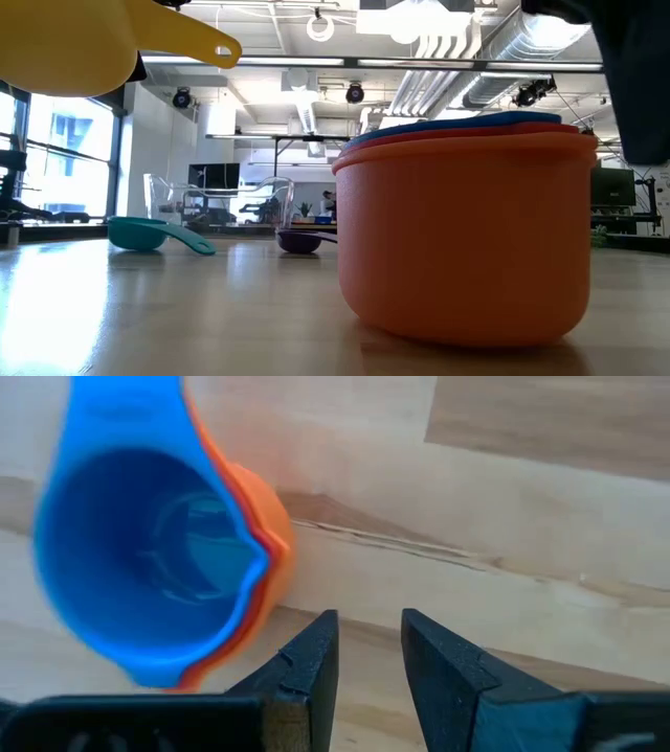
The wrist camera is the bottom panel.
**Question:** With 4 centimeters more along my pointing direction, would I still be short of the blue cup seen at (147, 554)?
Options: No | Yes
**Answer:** Yes

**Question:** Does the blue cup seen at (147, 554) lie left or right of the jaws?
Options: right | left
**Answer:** left

